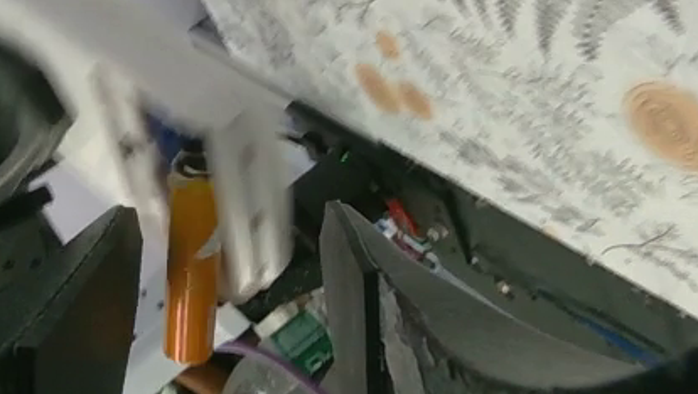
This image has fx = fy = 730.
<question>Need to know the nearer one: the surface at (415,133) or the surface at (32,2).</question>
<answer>surface at (32,2)</answer>
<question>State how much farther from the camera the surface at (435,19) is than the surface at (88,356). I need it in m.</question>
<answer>0.257</answer>
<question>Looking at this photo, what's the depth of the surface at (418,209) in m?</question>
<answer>0.531</answer>
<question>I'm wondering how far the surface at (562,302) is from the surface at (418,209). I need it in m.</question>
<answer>0.119</answer>
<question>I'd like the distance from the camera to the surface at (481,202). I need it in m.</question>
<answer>0.456</answer>
